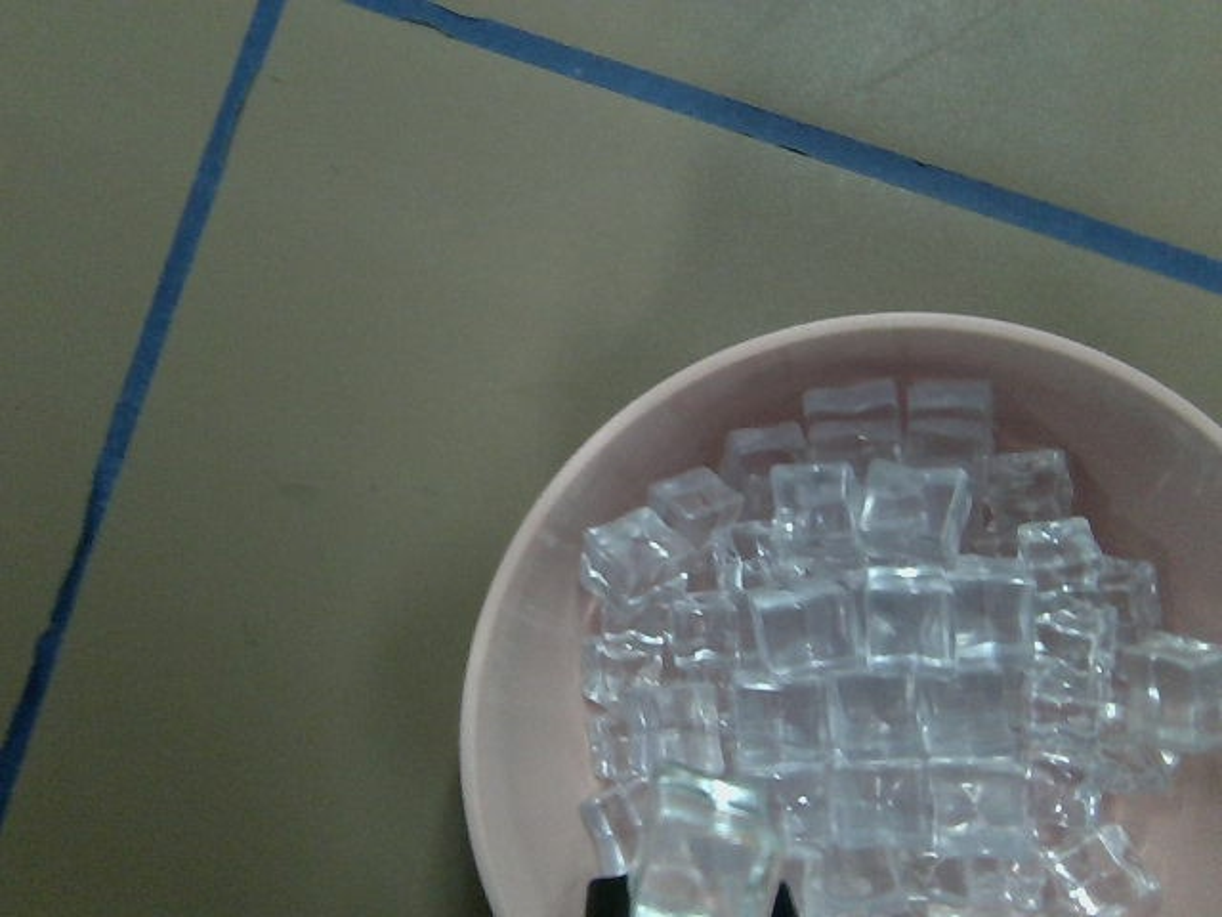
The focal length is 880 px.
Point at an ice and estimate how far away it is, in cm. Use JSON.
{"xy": [694, 501], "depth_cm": 25.7}
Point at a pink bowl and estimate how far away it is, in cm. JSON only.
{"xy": [1142, 449], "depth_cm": 21.1}
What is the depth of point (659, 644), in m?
0.255
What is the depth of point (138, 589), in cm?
32.2
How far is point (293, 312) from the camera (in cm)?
31.5
